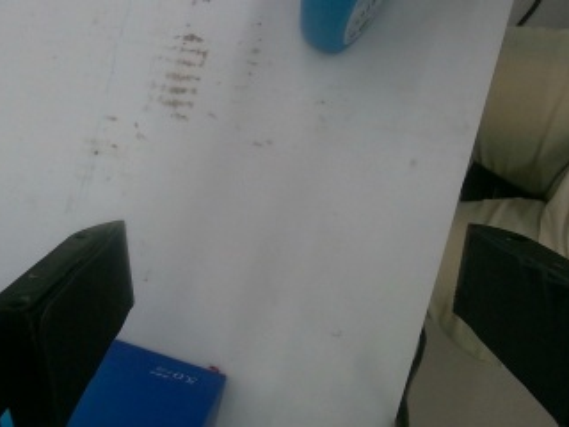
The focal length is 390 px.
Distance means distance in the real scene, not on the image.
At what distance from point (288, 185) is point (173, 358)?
171 millimetres

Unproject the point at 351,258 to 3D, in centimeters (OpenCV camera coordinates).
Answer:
(5.2, 3.6, 31.2)

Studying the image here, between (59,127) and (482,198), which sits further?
(482,198)

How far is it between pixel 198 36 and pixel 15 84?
0.171m

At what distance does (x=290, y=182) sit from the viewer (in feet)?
1.032

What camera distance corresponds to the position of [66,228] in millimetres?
318

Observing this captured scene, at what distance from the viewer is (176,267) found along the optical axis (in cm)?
31.5

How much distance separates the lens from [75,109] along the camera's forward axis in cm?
32.1

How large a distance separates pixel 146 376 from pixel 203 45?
26.7 centimetres

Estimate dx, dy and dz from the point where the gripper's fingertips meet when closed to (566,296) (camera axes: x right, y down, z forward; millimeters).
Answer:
(47, 7, -44)

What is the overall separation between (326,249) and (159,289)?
0.466 ft

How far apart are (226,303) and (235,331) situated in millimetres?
24

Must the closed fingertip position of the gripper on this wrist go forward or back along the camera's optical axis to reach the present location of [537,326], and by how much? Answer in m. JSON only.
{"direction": "back", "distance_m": 0.037}

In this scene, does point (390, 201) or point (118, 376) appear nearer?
point (118, 376)

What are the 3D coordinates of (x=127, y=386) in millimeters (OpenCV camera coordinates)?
(-107, 117, 251)

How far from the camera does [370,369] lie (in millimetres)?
309

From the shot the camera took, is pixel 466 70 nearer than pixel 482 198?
Yes

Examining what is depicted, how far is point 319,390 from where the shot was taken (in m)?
0.309

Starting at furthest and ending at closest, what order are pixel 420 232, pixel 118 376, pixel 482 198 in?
pixel 482 198 > pixel 420 232 > pixel 118 376

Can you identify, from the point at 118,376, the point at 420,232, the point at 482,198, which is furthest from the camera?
the point at 482,198

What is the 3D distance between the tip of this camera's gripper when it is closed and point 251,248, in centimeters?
20.4

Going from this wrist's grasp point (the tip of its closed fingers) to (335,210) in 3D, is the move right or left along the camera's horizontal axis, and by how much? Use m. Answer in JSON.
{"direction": "right", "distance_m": 0.039}

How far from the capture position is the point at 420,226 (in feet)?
1.022

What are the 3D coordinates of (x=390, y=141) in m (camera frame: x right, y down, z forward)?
(0.083, -0.057, 0.314)

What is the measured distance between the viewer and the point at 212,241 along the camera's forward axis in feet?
1.032

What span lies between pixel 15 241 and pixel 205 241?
172 mm

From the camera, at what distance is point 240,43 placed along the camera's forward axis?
0.319 metres
